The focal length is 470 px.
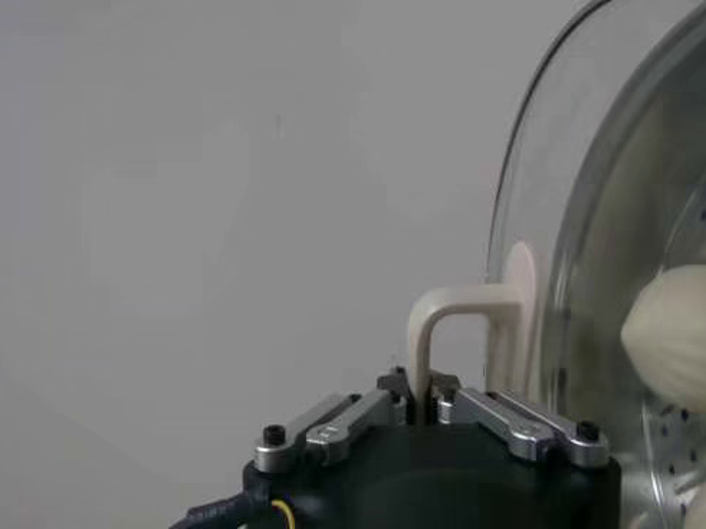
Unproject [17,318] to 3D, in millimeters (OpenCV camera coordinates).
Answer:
(-346, 56, 515)

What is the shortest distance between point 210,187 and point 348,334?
202 mm

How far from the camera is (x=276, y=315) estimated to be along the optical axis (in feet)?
1.61

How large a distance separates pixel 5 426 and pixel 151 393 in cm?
16.3

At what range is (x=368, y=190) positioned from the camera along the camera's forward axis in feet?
1.54

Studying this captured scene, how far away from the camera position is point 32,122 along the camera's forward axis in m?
0.49

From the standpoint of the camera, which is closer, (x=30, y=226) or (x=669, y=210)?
(x=669, y=210)

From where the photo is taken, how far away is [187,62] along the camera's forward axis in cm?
47.6

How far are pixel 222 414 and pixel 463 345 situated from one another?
0.26 meters

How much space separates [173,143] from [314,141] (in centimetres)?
14.1

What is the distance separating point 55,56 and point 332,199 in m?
0.31

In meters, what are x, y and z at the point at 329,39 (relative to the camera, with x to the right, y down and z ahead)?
(-0.021, -0.216, 0.458)

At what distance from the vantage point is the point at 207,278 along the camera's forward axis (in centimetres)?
49.4

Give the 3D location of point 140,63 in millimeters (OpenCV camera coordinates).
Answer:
(-208, -196, 481)

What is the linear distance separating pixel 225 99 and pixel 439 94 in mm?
210

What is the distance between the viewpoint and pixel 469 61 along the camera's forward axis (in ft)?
1.46

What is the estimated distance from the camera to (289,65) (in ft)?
1.53

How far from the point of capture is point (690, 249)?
27.3cm

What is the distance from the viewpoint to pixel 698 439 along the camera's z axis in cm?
25.2

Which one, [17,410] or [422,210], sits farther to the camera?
[17,410]

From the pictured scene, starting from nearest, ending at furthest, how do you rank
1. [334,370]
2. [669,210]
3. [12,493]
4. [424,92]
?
[669,210], [424,92], [334,370], [12,493]

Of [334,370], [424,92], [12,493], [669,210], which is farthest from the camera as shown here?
[12,493]

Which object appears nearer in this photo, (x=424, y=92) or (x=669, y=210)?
(x=669, y=210)
